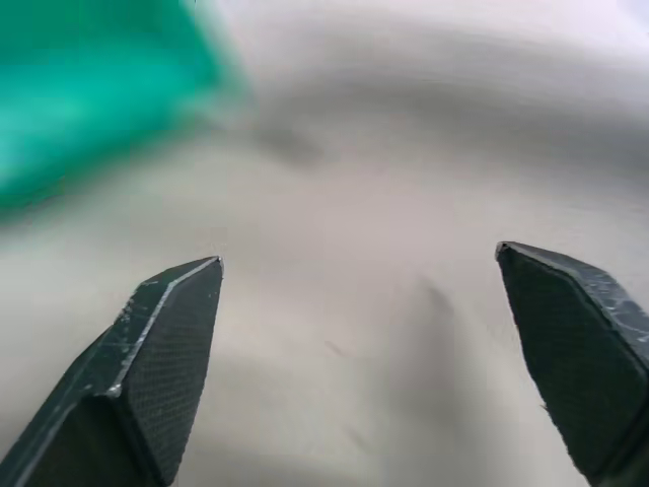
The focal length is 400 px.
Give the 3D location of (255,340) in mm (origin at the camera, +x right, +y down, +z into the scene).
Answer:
(-18, 24, 103)

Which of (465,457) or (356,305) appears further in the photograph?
(356,305)

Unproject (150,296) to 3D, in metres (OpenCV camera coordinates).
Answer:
(-0.030, 0.009, 0.070)

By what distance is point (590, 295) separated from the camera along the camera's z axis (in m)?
0.067

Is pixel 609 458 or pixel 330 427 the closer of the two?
pixel 609 458

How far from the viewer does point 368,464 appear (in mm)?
86

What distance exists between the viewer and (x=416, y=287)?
121mm

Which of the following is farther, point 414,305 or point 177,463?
point 414,305

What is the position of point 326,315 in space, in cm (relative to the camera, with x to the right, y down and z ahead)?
(0.0, 2.0, 11.3)

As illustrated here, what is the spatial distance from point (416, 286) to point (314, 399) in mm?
46

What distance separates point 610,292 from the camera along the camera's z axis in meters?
0.067

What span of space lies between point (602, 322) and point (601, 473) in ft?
0.079

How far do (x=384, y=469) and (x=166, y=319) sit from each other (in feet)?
0.185

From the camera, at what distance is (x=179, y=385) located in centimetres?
7.1

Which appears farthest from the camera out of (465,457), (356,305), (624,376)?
(356,305)

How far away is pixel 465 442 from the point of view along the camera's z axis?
0.087 m

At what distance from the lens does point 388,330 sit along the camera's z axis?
0.111 metres

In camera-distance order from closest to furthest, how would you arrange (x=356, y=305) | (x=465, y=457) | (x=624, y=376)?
1. (x=624, y=376)
2. (x=465, y=457)
3. (x=356, y=305)

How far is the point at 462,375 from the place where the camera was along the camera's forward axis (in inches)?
3.96

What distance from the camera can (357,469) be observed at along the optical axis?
0.085 metres

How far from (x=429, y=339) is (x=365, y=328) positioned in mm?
18
